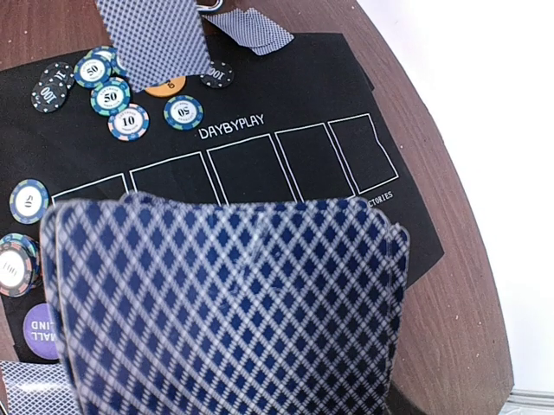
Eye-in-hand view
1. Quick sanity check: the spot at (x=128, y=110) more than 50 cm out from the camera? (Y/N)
N
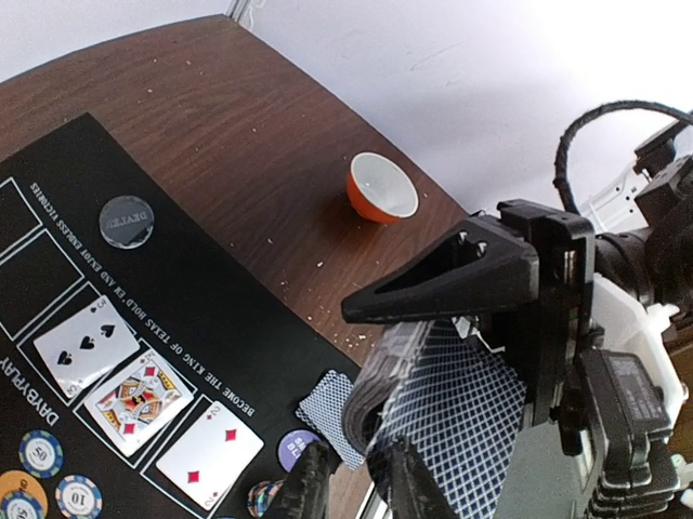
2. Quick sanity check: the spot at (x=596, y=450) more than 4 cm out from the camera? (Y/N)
Y
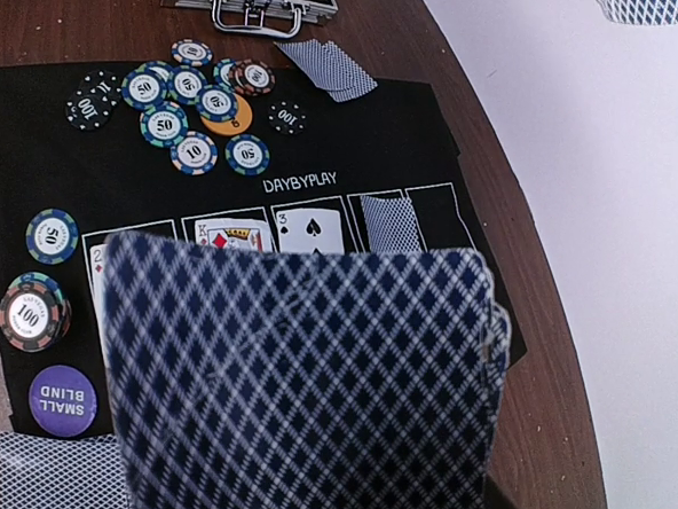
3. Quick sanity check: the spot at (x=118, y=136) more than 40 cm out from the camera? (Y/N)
N
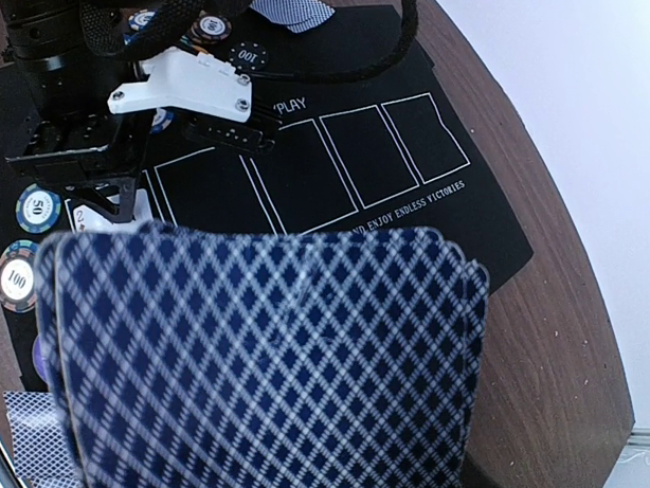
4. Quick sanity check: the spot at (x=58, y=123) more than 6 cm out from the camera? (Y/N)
Y
